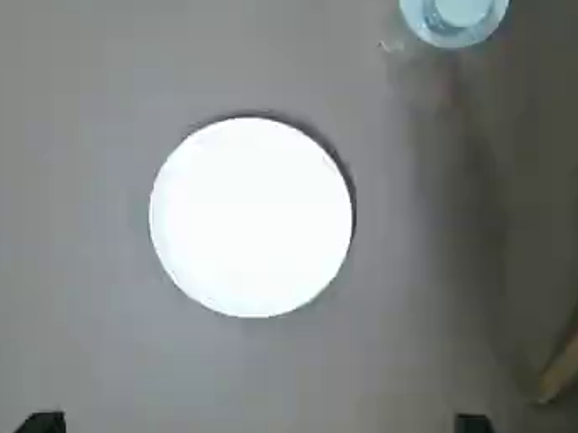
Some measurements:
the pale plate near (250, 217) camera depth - 24.1 in
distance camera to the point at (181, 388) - 26.2 in
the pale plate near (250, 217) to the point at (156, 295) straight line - 5.1 in
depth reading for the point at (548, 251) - 24.2 in
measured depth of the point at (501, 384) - 25.3 in
